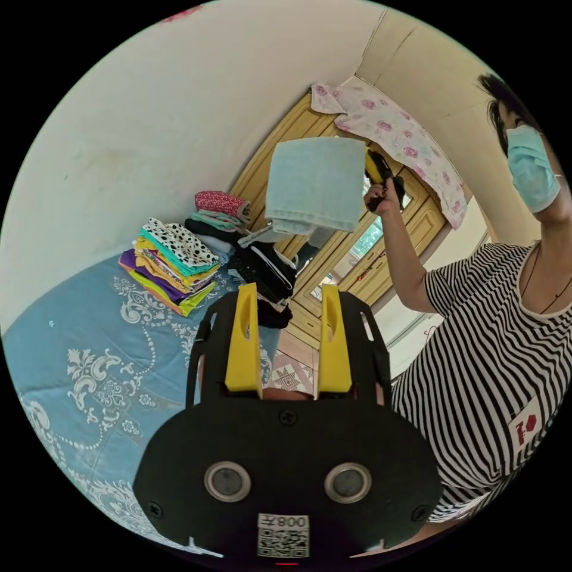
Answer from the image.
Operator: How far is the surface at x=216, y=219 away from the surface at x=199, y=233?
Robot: 5.1 inches.
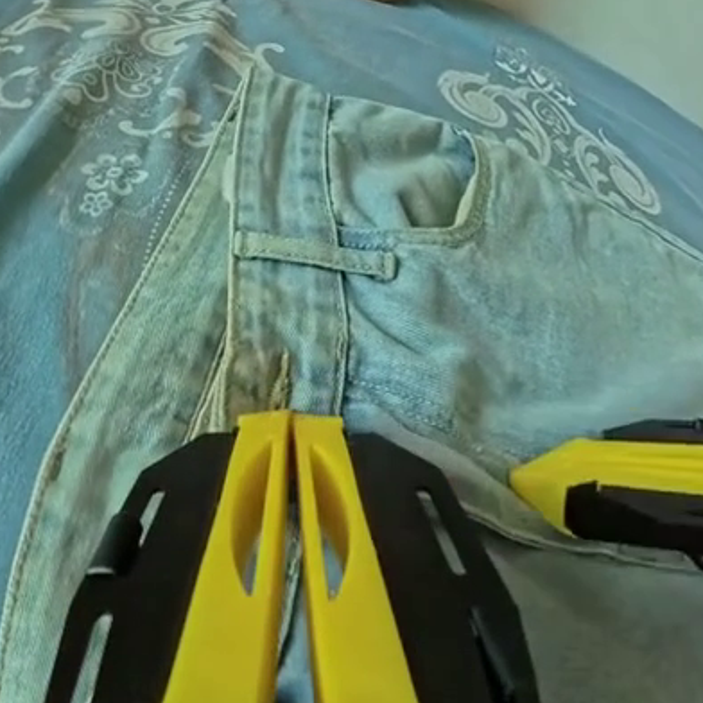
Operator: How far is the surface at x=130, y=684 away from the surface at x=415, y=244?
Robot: 8.7 inches.
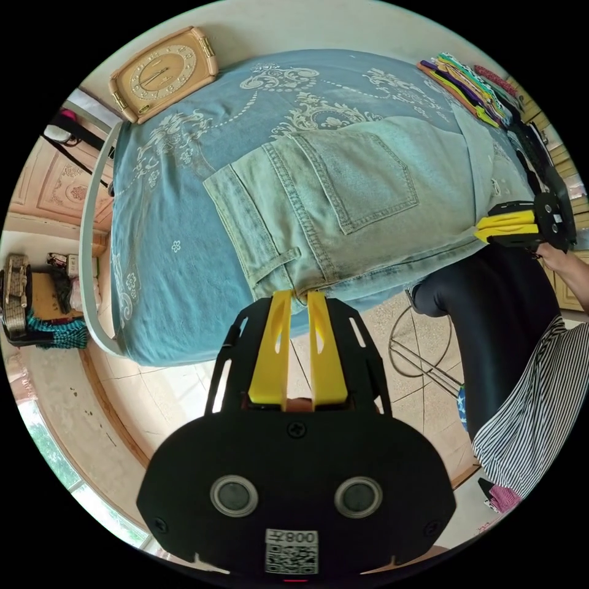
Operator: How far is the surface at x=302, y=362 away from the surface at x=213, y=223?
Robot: 33.2 inches.
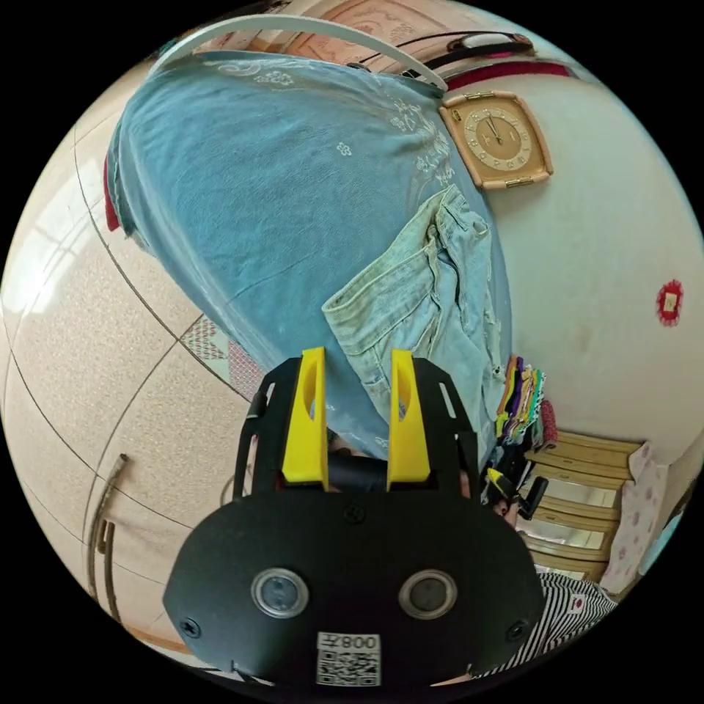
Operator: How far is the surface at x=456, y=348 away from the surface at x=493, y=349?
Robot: 14.9 inches.
